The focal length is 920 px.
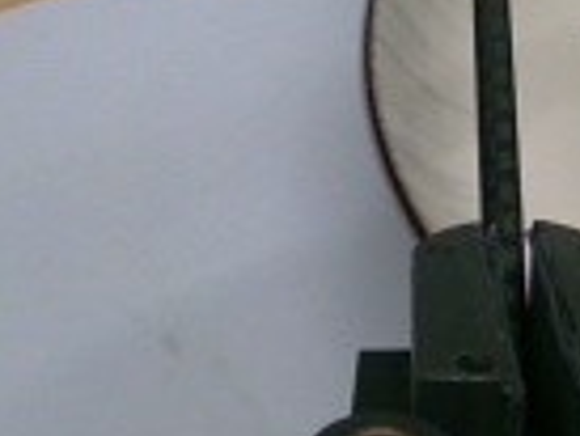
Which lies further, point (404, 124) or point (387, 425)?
point (404, 124)

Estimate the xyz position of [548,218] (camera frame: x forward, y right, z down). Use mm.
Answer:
(160, 46, 0)

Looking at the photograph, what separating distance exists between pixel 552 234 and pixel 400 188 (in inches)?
1.56

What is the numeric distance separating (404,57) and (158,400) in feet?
0.238

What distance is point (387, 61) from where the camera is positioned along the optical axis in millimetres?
156

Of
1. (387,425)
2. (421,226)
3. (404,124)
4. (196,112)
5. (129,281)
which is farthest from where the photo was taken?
(196,112)

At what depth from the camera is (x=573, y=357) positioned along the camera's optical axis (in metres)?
0.076

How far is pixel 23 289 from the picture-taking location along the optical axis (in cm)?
17.5

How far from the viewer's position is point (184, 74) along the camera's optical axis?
0.202m

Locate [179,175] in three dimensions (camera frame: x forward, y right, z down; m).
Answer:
(0.186, -0.021, -0.008)

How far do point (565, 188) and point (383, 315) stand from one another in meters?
0.041

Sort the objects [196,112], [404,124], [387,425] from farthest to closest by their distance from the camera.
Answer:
1. [196,112]
2. [404,124]
3. [387,425]

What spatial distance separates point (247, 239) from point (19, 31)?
0.079m

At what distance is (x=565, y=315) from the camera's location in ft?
0.267

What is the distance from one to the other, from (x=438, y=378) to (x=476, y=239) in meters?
0.026

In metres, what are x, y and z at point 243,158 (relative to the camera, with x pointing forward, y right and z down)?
(0.186, -0.009, -0.012)

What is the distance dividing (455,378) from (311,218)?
0.340 feet

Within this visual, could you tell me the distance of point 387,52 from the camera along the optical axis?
15.7cm

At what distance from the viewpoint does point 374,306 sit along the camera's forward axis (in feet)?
0.536

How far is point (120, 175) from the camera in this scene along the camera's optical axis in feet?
0.616

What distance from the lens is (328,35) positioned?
20.3cm

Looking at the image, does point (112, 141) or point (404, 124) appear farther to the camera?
point (112, 141)

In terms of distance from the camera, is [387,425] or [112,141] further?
[112,141]
